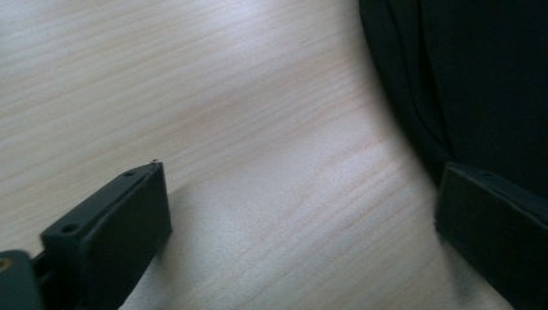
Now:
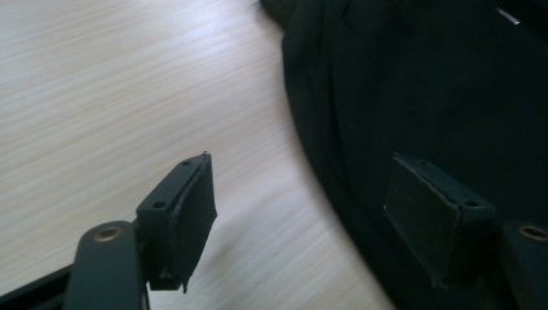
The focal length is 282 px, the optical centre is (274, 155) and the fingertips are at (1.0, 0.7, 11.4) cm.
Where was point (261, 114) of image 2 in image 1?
[328, 53]
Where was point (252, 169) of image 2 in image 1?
[318, 118]
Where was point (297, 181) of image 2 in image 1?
[377, 134]
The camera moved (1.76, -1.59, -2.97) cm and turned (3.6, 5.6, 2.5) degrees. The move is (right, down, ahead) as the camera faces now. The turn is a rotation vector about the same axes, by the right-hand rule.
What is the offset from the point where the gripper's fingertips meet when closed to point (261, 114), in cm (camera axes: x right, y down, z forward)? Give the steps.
Match in image 1: (328, 53)
Lens distortion: small
Corrected for the turn = (328, 53) rotated by (-3.6, -5.6, -2.5) degrees = (295, 72)
Parallax in y = 72 − 114 = -42 px
Pixels from centre = 72 − 155 = -83 px
Depth = (focal length × move down − pixels from centre × move ahead) ÷ parallax = (282 × (-1.59) − (-83) × (-2.97)) ÷ (-42) = (-448.38 − 246.51) ÷ (-42) = -694.89 ÷ (-42) = 16.5 cm
Right of the camera = (x − centre x) × depth ÷ focal length = (261 − 274) × 16.5 ÷ 282 = -0.8 cm
Down from the camera = (y − centre y) × depth ÷ focal length = (114 − 155) × 16.5 ÷ 282 = -2.4 cm
From the fingertips = (right, down, depth) − fingertips = (-0.8, -2.4, 16.5) − (1.0, 0.7, 11.4) = (-1.8, -3.1, 5.1) cm
Is that point where the fingertips would close? no
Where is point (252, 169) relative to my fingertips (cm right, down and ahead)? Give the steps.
Match in image 1: (318, 118)
Lens distortion: small
Corrected for the turn = (318, 118) rotated by (-3.6, -5.6, -2.5) degrees = (289, 135)
Parallax in x = 289 − 252 = 37 px
Pixels from centre = 289 − 274 = 15 px
Depth = (focal length × move right − pixels from centre × move ahead) ÷ parallax = (282 × 1.76 − 15 × (-2.97)) ÷ 37 = (496.32 − (-44.55)) ÷ 37 = 540.87 ÷ 37 = 14.6 cm
Right of the camera = (x − centre x) × depth ÷ focal length = (252 − 274) × 14.6 ÷ 282 = -1.1 cm
Down from the camera = (y − centre y) × depth ÷ focal length = (169 − 155) × 14.6 ÷ 282 = 0.7 cm
From the fingertips = (right, down, depth) − fingertips = (-1.1, 0.7, 14.6) − (1.0, 0.7, 11.4) = (-2.1, 0.0, 3.2) cm
Is that point where the fingertips would close? no
